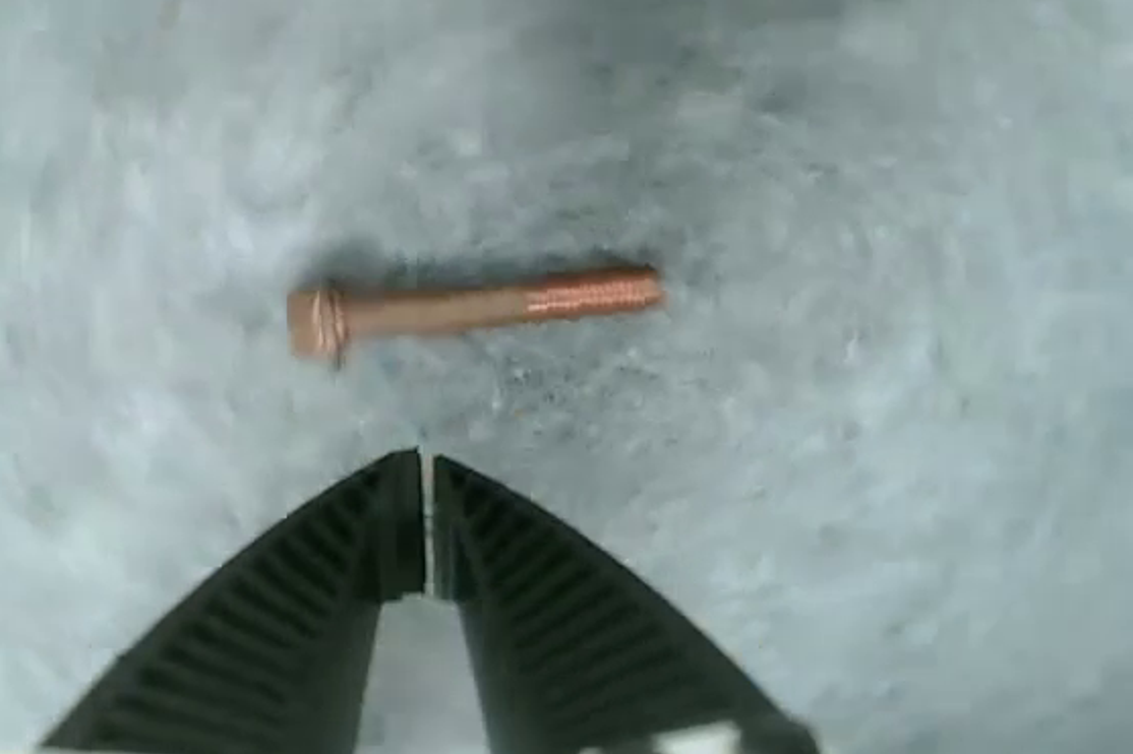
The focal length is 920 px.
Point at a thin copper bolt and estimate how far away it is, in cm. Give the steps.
Position in the image: (326, 318)
Opposite edges: (289, 326), (659, 303)
Size in pixels = √((659 − 289)² + (326 − 303)²) = 371 px
True size ≈ 7.8 cm
Distance = focal length × true size ÷ size in pixels = 920 × 7.8 ÷ 371 = 19.3 cm
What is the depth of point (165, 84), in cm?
17.6
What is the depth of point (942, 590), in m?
0.229
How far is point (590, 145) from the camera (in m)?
0.182
